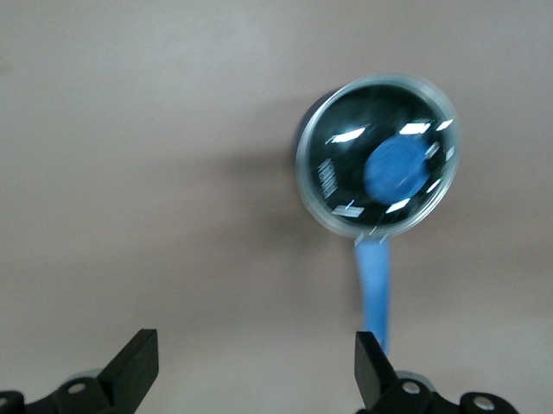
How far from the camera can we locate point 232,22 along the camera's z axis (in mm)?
376

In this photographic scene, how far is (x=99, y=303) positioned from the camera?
1.527 feet

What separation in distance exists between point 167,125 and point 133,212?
121 millimetres

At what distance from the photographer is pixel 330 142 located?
1.164ft

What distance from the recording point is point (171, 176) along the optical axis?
1.386 feet

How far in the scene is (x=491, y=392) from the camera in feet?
1.909

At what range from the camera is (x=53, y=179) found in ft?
1.339

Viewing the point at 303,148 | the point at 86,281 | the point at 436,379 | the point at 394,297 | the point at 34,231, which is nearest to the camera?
the point at 303,148

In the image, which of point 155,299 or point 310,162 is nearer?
point 310,162

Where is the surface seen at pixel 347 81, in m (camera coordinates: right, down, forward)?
(0.084, -0.158, 0.408)

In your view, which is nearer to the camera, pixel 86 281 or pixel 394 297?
pixel 86 281

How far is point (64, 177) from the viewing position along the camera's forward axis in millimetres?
409

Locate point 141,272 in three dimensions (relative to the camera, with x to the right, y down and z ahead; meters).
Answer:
(-0.189, 0.086, 0.458)

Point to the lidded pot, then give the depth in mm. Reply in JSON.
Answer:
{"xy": [373, 289], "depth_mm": 409}

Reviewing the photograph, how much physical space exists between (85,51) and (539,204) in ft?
2.065

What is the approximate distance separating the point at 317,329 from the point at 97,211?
355 mm

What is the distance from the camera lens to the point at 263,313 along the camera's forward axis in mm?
496

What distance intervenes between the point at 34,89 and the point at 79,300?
277 millimetres
